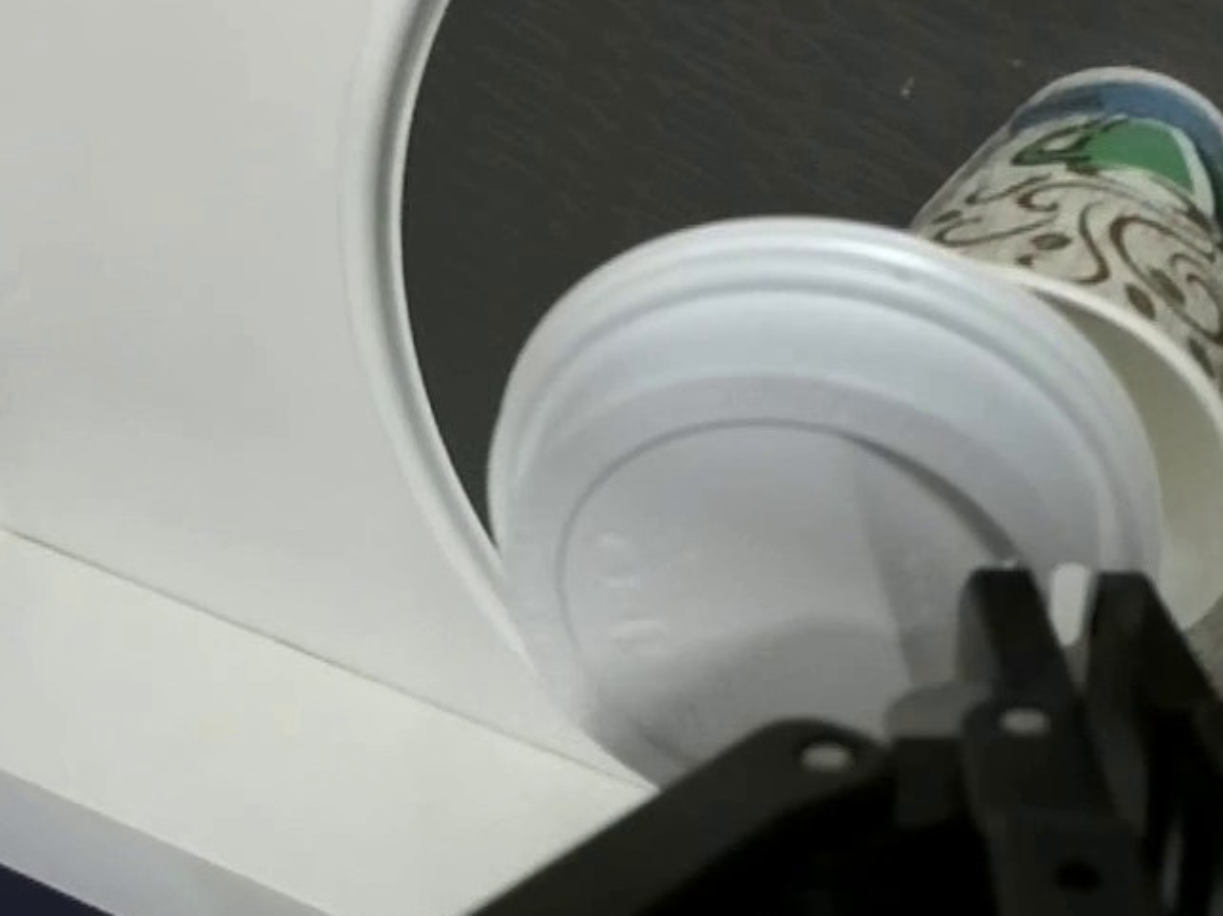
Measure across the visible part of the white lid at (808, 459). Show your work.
True size ≈ 8.0 cm
Opposite edges: (517, 622), (1059, 319)
Apparent size = √((1059 − 517)² + (622 − 319)²) = 621 px
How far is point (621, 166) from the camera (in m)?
0.37
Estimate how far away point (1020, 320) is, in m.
0.16
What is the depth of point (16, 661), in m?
0.58
